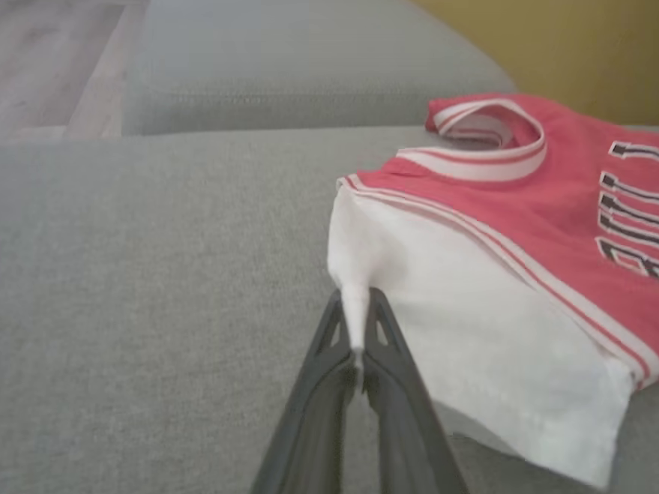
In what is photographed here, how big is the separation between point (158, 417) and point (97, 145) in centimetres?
21.6

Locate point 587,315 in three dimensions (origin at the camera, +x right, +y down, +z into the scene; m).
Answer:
(0.107, 0.029, 0.142)

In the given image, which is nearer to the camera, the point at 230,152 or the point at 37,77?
the point at 230,152

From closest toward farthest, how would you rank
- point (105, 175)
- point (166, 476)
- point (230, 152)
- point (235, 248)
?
point (166, 476) < point (235, 248) < point (105, 175) < point (230, 152)

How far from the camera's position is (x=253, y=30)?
0.500m

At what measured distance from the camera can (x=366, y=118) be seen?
0.465 meters

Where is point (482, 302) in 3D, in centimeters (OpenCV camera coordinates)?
(5.9, 2.1, 13.7)

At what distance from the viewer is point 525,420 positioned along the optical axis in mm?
116

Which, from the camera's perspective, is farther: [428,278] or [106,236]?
[106,236]

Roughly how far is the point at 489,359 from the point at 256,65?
43.4 cm

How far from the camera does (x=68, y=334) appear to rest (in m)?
0.147

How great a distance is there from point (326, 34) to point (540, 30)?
1.079ft

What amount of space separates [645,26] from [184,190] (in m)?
0.574

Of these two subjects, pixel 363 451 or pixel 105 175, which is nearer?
pixel 363 451

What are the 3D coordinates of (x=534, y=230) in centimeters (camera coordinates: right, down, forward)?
(10.6, -0.9, 18.2)

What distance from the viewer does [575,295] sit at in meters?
0.149

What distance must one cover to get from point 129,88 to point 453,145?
38.6cm

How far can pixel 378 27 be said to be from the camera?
22.00 inches

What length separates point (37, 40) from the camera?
1.392 m

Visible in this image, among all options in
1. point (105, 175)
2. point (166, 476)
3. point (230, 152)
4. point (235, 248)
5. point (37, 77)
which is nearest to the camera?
point (166, 476)

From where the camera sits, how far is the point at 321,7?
1.922 feet

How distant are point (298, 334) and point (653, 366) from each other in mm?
141

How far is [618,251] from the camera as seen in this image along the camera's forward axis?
187mm
